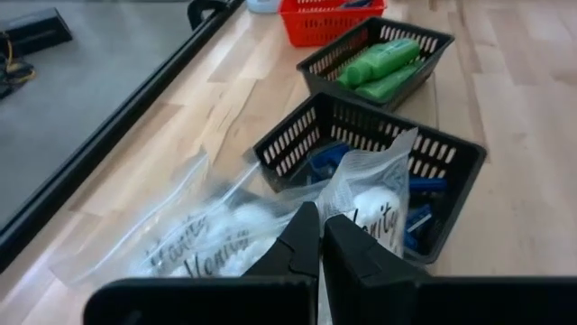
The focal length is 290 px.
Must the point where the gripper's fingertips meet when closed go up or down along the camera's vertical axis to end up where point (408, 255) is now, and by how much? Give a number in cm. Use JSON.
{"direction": "down", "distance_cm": 3.4}

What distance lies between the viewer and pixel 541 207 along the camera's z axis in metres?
0.237

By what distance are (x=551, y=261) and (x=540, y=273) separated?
0.014 m

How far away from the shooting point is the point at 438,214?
8.65 inches

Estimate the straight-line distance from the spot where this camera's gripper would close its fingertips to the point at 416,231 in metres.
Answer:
0.141

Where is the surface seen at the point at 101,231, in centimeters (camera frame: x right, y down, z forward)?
(-17.4, 6.1, 26.6)

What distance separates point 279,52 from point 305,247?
1.394 feet

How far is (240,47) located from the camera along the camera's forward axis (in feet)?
1.553

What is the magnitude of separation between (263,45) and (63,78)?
2.520m

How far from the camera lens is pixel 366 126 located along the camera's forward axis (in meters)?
0.272

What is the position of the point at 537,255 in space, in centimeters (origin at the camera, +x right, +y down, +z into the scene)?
(18.2, 6.6, 21.3)

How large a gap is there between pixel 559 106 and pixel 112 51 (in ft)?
9.582

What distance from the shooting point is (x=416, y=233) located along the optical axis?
21.7 centimetres

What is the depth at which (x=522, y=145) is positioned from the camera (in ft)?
0.922

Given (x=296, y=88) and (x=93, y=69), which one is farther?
(x=93, y=69)

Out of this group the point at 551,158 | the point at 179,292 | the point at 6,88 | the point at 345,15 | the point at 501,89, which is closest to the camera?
the point at 179,292

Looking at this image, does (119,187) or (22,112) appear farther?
(22,112)

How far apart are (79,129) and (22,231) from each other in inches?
74.45

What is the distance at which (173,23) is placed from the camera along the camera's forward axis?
8.753 ft

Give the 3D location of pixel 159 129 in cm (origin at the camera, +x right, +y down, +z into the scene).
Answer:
(-16.1, -4.4, 35.6)

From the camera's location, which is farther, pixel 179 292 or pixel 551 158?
pixel 551 158

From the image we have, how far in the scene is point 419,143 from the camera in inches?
9.70

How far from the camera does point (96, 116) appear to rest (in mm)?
1866

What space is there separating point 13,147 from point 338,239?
2.378m

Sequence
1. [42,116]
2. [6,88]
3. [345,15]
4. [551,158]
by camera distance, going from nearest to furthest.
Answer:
[551,158] < [345,15] < [42,116] < [6,88]

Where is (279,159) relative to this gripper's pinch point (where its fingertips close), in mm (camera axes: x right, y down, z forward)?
(-21, -24, 158)

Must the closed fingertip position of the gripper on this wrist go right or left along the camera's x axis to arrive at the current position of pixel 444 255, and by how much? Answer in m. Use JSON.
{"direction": "right", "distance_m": 0.106}
